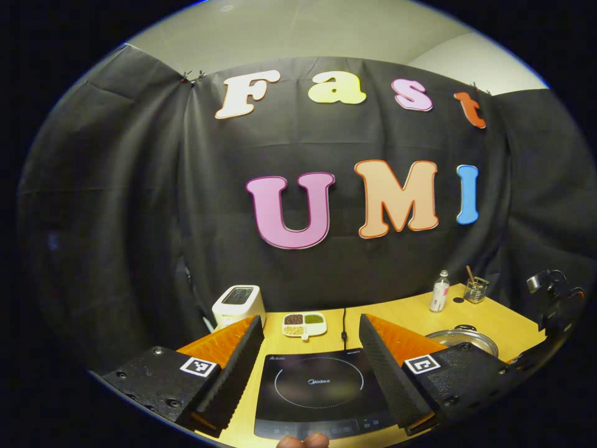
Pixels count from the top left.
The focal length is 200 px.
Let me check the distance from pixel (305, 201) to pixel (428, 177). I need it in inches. Roughly 18.7 inches
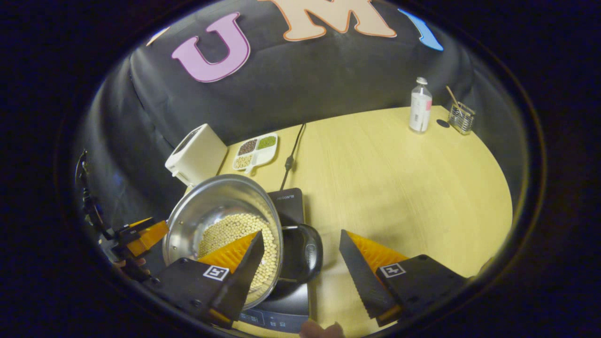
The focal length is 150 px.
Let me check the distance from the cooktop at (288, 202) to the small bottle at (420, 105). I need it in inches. Roughly 16.4 inches
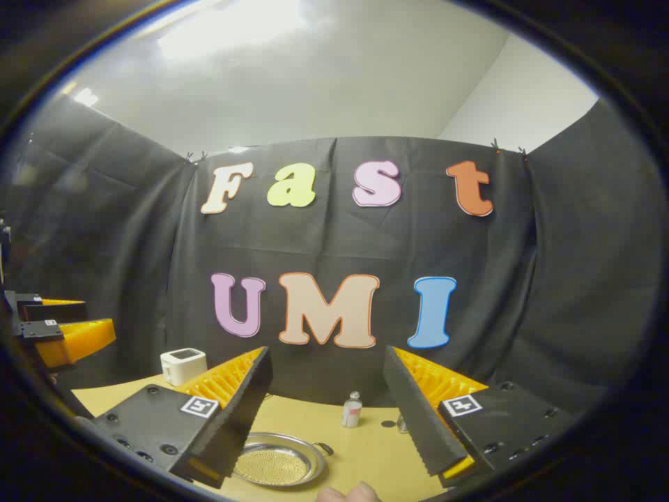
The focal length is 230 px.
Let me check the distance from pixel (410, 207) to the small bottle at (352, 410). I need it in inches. Roughly 32.8 inches
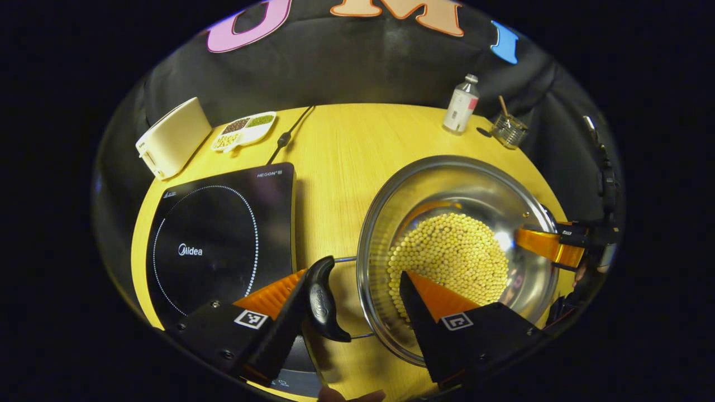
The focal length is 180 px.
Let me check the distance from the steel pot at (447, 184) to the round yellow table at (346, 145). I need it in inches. Roughly 7.4 inches
